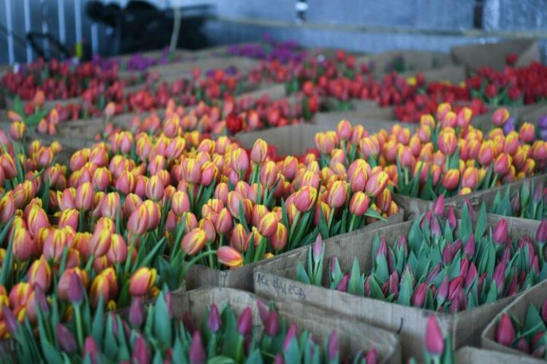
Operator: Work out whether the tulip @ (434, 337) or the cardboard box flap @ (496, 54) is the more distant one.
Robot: cardboard box flap
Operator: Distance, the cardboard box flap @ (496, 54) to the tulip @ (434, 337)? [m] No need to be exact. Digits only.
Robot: 3.48
